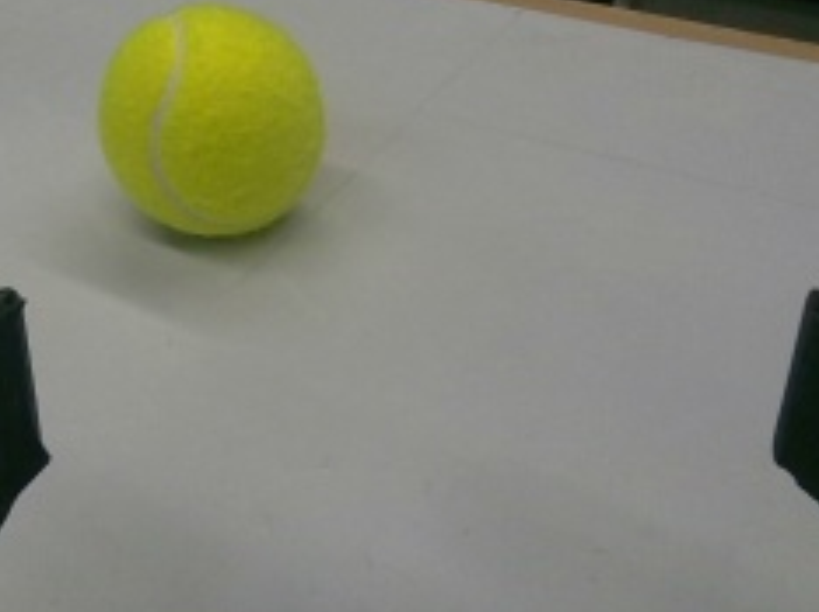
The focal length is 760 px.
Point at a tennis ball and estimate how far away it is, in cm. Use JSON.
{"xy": [211, 92], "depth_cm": 19.5}
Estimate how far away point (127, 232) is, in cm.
23.8
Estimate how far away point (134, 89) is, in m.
0.199
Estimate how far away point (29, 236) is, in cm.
23.5
